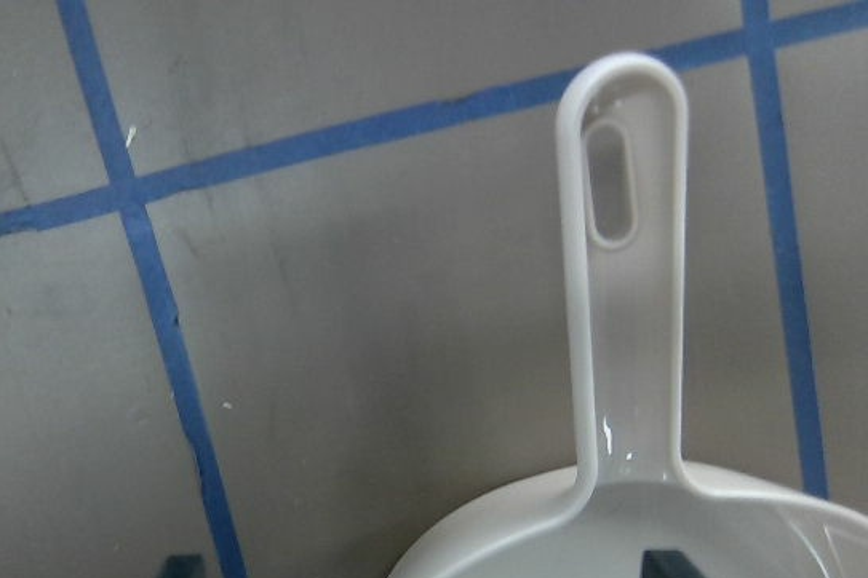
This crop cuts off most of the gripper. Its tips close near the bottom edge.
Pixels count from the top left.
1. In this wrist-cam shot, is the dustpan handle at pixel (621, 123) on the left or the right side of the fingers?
right
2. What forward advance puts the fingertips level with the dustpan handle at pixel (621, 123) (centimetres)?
14.3
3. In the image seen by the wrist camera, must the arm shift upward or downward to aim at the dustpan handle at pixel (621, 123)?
up
